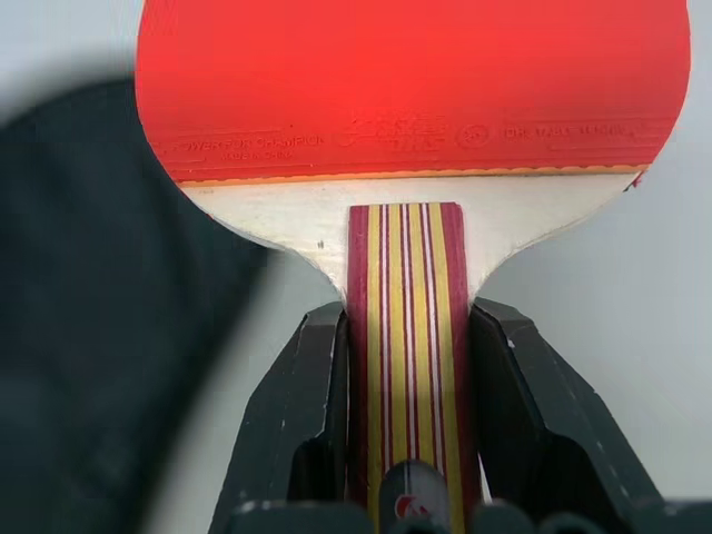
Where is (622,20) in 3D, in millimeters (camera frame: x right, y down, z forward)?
(64, -58, 102)

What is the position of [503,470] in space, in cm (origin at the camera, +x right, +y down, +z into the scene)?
(2.4, 3.2, 6.9)

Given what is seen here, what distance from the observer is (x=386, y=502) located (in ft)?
0.24

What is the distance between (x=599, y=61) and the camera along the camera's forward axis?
103 mm

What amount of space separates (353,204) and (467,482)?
62mm

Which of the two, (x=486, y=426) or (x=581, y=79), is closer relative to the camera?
(x=486, y=426)

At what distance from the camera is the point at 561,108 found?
0.338 feet

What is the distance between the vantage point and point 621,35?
0.10 meters

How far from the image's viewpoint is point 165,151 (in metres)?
0.11

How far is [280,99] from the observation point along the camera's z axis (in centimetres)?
10.8

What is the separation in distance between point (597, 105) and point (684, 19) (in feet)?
0.09

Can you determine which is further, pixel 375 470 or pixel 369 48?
pixel 369 48

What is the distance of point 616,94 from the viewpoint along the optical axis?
102 mm

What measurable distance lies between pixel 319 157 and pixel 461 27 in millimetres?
47

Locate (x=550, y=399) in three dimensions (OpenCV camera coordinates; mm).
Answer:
(29, 19, 62)

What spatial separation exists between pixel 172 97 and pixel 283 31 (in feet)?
0.10

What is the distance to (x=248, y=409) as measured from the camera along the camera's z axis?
0.06 meters

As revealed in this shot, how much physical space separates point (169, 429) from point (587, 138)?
16.6 cm

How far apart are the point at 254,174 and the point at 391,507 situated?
77 millimetres

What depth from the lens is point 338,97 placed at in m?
0.11
